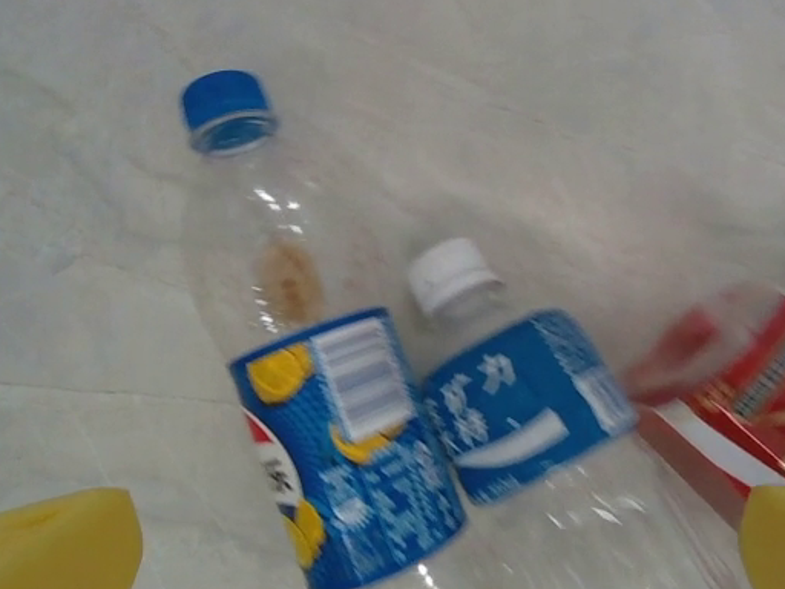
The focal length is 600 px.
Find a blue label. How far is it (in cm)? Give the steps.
Pixel: (353, 459)
Opposite edges: (305, 332), (394, 572)
Apparent size = √((394 − 305)² + (572 − 332)²) = 256 px
True size ≈ 7.4 cm
Distance from the camera = focal length × true size ÷ apparent size = 600 × 7.4 ÷ 256 = 17.3 cm
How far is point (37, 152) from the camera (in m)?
0.234
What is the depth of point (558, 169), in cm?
26.4
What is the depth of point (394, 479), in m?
0.179
